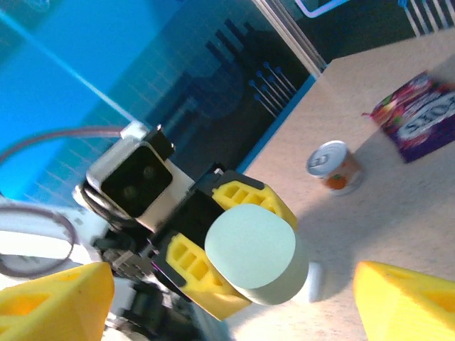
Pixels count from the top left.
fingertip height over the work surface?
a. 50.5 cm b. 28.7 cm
b
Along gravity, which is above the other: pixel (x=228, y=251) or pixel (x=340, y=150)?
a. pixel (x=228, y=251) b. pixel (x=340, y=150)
a
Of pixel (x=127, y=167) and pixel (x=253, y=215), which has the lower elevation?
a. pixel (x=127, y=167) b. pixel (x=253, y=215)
b
